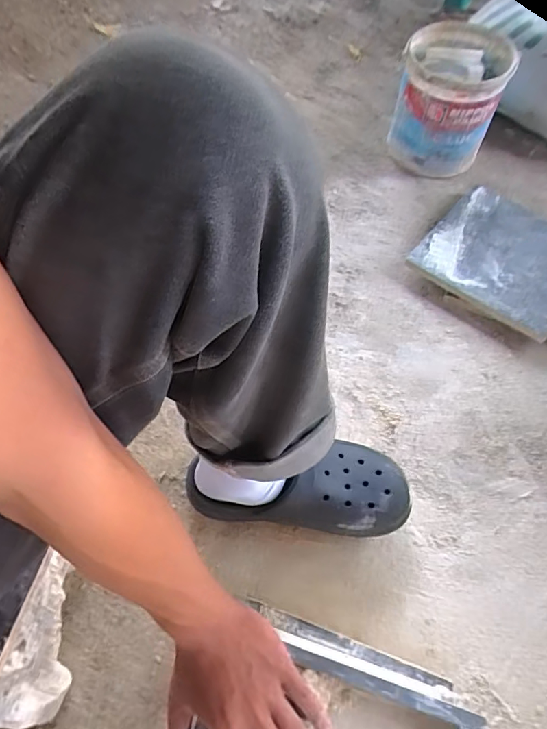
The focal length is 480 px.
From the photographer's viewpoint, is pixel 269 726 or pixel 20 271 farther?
pixel 269 726

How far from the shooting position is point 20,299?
21.9 centimetres

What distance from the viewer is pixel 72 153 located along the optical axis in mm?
183

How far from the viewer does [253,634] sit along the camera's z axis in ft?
1.367

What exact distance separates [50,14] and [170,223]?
1367 mm

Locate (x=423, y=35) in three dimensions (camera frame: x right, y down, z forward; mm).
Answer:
(285, -625, 904)

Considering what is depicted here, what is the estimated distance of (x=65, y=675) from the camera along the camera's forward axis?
529mm

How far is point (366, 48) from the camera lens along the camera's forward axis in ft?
4.159

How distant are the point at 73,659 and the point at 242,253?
0.572 m

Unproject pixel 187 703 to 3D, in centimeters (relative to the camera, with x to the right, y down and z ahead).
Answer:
(-7.2, 28.4, 39.9)

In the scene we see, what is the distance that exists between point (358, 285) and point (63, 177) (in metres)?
0.673

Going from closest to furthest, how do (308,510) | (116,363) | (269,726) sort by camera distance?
(116,363) → (269,726) → (308,510)

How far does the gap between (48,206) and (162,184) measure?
0.053 metres

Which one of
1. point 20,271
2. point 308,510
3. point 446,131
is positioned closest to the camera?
point 20,271

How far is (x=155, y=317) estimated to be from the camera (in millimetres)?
219

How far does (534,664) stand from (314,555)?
27.9 centimetres

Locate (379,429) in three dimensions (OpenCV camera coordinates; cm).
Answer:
(15.1, 9.3, 68.1)

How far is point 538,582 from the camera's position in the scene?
603 millimetres

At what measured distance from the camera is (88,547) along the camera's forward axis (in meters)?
0.252

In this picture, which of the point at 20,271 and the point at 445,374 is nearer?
the point at 20,271

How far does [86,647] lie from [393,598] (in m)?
0.370

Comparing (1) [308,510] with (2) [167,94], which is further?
(1) [308,510]

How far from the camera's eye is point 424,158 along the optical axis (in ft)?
3.120
